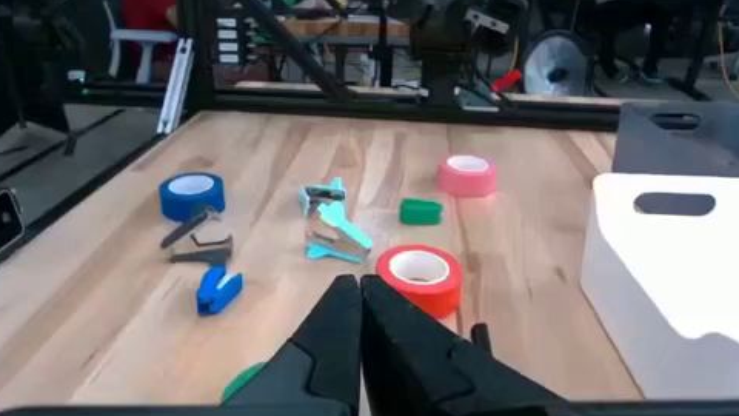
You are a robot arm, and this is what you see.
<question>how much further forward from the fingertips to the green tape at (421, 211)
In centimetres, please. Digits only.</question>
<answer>33.9</answer>
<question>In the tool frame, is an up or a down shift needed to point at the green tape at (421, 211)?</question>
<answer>down</answer>
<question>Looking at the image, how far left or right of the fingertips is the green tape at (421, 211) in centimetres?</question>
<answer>8.1 to the right</answer>
